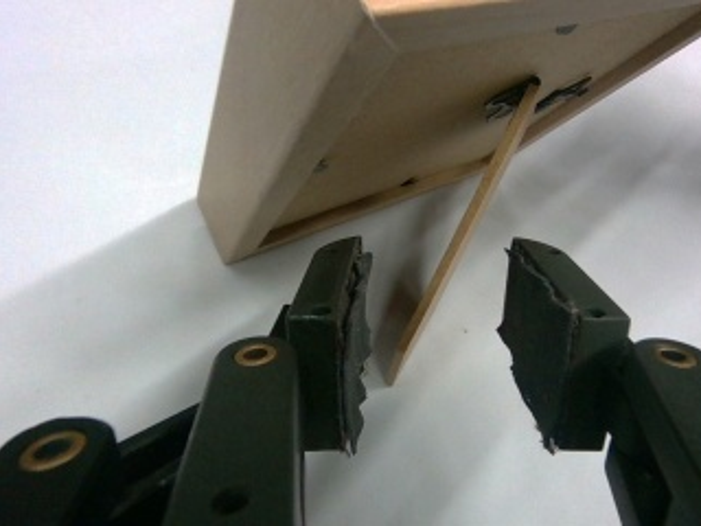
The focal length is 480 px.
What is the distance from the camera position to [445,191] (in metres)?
0.19

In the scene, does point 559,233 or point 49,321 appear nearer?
point 49,321

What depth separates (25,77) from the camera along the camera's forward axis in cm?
18.9

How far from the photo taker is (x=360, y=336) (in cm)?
9.4

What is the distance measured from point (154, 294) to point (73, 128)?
3.05 inches

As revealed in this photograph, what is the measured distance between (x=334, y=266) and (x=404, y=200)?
98 millimetres

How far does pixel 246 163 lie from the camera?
10.8cm

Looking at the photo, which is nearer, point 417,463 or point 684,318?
point 417,463

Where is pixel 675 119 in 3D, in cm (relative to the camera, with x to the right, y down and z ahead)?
(18.8, -8.3, 25.8)

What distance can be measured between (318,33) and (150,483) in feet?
0.21

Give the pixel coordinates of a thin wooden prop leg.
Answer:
(465, 233)

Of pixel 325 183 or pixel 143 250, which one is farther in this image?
pixel 143 250

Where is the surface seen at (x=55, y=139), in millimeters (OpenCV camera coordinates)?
(-103, -43, 175)

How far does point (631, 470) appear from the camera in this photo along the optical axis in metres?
0.07

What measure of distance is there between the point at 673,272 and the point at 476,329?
0.329 feet

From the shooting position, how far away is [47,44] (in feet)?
0.66

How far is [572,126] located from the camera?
235 mm

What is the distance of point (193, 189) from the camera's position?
0.17m
